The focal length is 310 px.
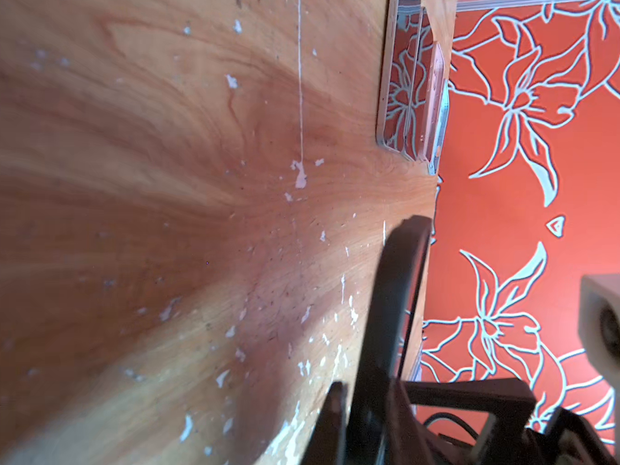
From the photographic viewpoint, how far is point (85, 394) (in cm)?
9.1

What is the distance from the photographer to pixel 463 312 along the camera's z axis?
70.3 cm

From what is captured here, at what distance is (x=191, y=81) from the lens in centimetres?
10.2

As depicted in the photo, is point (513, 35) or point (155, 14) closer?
point (155, 14)

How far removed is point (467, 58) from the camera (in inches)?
24.85

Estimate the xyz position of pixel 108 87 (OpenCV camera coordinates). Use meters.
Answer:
(-0.048, -0.033, 0.084)

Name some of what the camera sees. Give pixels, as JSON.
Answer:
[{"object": "case", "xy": [394, 298]}]

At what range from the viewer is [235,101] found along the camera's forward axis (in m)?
0.12

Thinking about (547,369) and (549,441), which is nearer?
(549,441)

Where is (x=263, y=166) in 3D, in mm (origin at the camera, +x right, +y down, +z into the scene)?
(-19, -27, 137)

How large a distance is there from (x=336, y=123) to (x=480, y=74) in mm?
623

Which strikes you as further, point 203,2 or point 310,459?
point 203,2

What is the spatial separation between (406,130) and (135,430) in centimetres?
28.9

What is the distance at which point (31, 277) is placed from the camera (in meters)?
0.08

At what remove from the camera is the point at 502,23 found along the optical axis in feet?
1.93

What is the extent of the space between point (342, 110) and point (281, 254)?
0.317 ft

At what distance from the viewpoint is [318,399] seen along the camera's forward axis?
8.73 inches

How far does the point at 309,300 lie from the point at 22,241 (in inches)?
5.28
